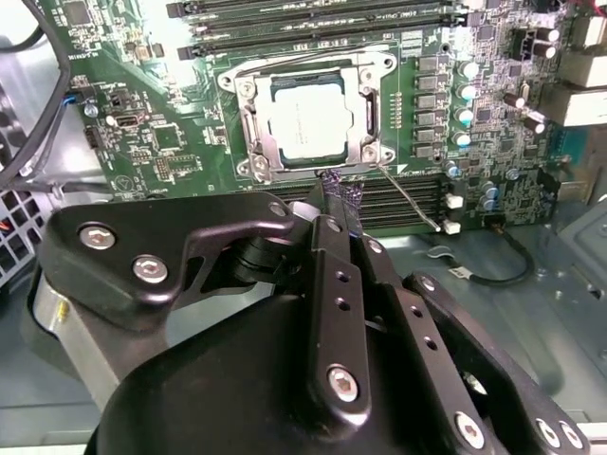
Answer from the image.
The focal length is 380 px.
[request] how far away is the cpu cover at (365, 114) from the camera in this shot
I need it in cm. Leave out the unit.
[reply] 22.2
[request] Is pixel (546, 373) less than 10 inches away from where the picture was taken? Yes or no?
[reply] yes
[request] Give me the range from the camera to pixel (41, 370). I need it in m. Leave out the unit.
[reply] 0.204
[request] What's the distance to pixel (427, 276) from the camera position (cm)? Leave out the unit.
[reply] 12.2
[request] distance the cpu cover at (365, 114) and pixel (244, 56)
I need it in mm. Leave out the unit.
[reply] 77
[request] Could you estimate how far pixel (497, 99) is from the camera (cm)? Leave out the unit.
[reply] 22.2
